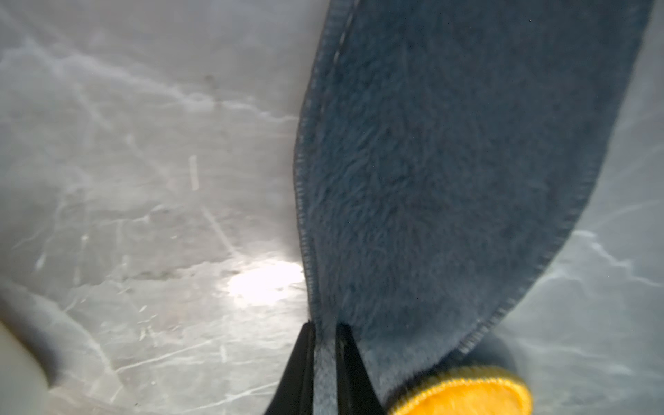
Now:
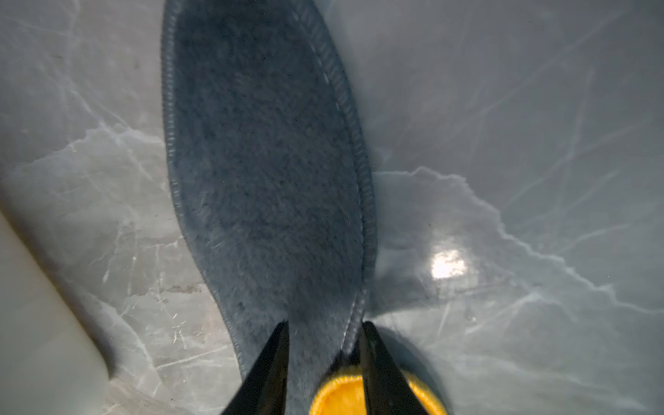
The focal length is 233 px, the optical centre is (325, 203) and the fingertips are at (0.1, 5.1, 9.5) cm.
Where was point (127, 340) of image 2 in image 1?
[73, 340]
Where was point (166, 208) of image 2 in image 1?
[135, 171]
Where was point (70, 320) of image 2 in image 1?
out of view
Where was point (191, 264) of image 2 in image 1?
[169, 243]
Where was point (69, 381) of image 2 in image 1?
out of view
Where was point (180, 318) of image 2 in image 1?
[150, 310]
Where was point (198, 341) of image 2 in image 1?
[174, 336]
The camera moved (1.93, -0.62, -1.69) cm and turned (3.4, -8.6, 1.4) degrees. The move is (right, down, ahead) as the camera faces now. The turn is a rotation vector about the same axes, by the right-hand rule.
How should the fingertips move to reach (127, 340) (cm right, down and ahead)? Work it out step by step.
Same point in image 1: (73, 340)
Lens distortion: small
Without the rotation = (73, 340) rotated by (-3.4, 8.6, -1.4) degrees = (135, 344)
Parallax in x = 135 - 127 = 8 px, too small to triangulate
Depth ~ 14.7 cm
Right of the camera ~ -12.5 cm
Down from the camera ~ 8.1 cm
Offset = (right, down, depth) - fingertips = (-12.5, 8.1, 14.7) - (0.1, 5.1, 9.5) = (-12.6, 3.0, 5.2) cm
Would closing now pinch that exact spot? no
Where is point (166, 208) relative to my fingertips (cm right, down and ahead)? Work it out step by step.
Same point in image 1: (135, 171)
Lens distortion: small
Without the rotation = (135, 171) rotated by (-3.4, 8.6, -1.4) degrees = (188, 191)
Parallax in x = 188 - 166 = 22 px
Pixels from centre = 188 - 325 = -137 px
Depth = (focal length * move right - pixels from centre * move ahead) / parallax = (233 * 1.93 - (-137) * (-1.69)) / 22 = (449.69 - 231.53) / 22 = 218.16 / 22 = 9.9 cm
Right of the camera = (x - centre x) * depth / focal length = (166 - 325) * 9.9 / 233 = -6.8 cm
Down from the camera = (y - centre y) * depth / focal length = (208 - 203) * 9.9 / 233 = 0.2 cm
Offset = (right, down, depth) - fingertips = (-6.8, 0.2, 9.9) - (0.1, 5.1, 9.5) = (-6.9, -4.9, 0.4) cm
Would closing now pinch that exact spot? no
